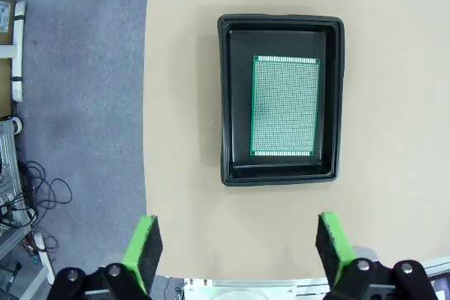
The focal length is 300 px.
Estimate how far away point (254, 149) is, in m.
0.358
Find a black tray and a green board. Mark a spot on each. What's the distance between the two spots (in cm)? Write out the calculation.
Black tray: at (247, 35), depth ~ 32.7 cm
Green board: at (285, 93), depth ~ 34.4 cm
Gap in the image plane ~ 7.8 cm
Depth gap = 34.4 - 32.7 = 1.7 cm
Total distance = sqrt(gap in the image plane**2 + depth gap**2) = sqrt(7.8**2 + 1.7**2) = 8.0 cm
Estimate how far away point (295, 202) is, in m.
0.379
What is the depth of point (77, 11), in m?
1.106
